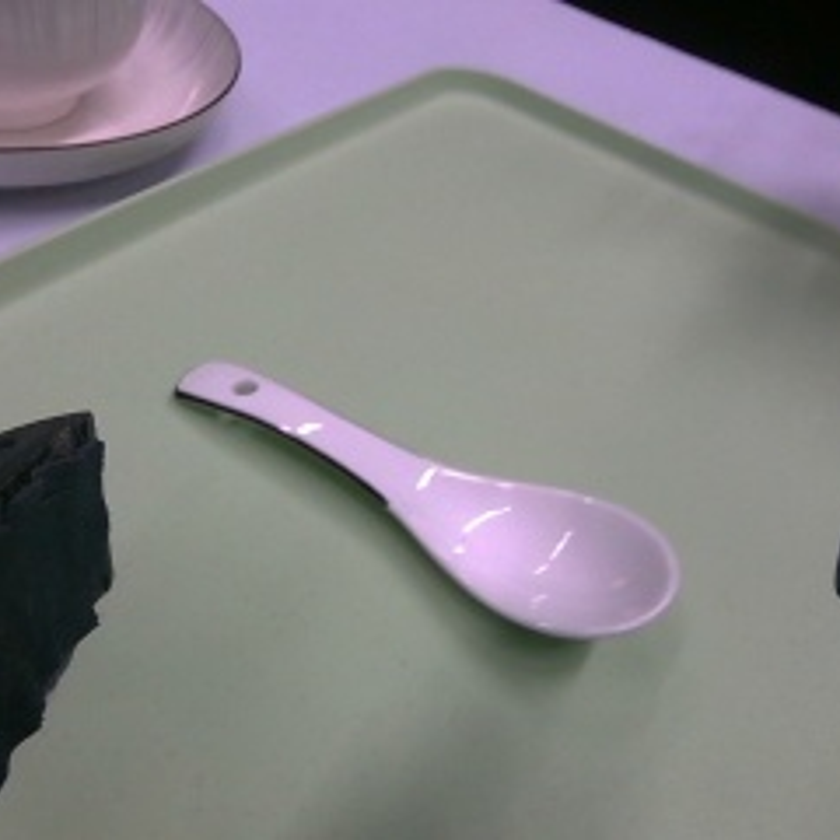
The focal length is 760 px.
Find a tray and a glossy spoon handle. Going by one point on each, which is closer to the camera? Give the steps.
Tray: at (586, 323), depth ≈ 27.1 cm
Glossy spoon handle: at (225, 386), depth ≈ 20.3 cm
Comparison: 20.3 < 27.1
Closer: glossy spoon handle
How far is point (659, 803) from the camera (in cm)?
15.7
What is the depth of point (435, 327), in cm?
25.3
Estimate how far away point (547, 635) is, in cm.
18.0
